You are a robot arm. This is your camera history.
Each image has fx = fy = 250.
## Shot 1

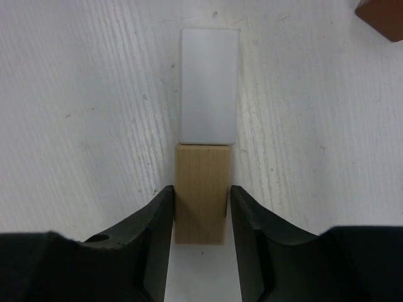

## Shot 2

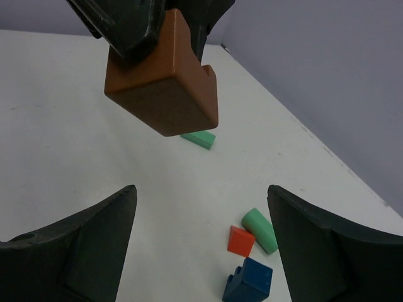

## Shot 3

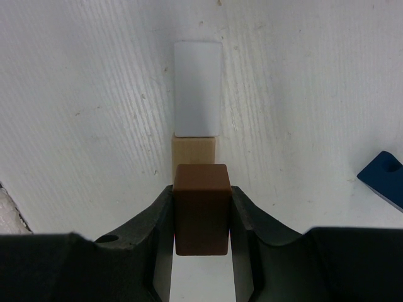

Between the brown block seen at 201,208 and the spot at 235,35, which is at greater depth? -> the spot at 235,35
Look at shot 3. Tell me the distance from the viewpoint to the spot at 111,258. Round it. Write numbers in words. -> five centimetres
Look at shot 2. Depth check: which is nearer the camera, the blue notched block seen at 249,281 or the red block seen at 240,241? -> the blue notched block
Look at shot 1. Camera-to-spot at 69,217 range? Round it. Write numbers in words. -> fifteen centimetres
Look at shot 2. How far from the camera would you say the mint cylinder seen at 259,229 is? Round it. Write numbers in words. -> thirty-three centimetres
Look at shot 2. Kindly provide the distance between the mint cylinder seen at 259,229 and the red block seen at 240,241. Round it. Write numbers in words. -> three centimetres
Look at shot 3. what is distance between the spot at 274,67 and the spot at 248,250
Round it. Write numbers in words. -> thirteen centimetres
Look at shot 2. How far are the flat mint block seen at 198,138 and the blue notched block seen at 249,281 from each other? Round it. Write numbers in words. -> twenty-five centimetres
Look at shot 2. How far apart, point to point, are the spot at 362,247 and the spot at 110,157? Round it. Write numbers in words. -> thirty-five centimetres
